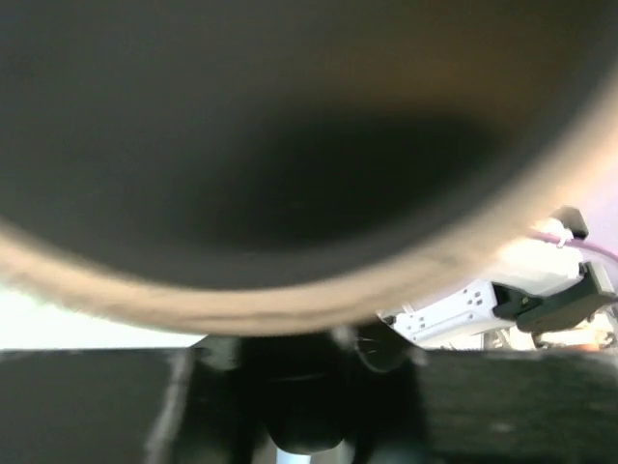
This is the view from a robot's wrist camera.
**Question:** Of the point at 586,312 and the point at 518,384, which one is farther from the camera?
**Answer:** point at 586,312

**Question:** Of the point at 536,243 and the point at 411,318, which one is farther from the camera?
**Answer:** point at 411,318

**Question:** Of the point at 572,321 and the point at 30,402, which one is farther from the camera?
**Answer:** point at 572,321

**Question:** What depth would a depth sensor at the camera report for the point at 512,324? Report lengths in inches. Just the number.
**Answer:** 17.2

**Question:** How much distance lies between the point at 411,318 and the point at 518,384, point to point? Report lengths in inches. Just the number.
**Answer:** 23.0

